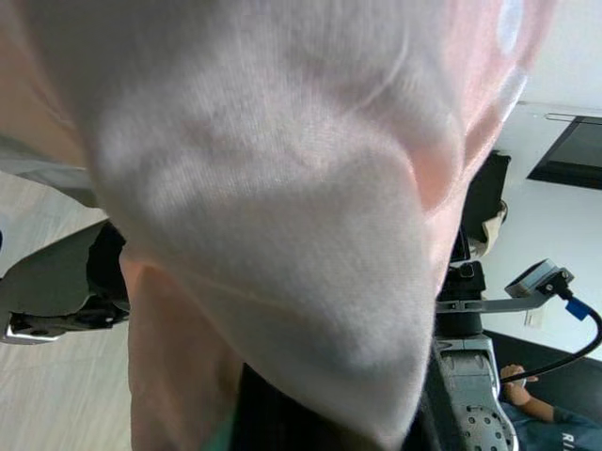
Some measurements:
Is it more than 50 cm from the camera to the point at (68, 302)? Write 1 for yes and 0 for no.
0

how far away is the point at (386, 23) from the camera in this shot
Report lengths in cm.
6.1 cm.

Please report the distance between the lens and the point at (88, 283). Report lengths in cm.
32.1 cm.

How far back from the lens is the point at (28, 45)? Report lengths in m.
0.065 m.

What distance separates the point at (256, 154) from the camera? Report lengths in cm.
5.9 cm.

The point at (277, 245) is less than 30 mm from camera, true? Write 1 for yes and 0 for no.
0

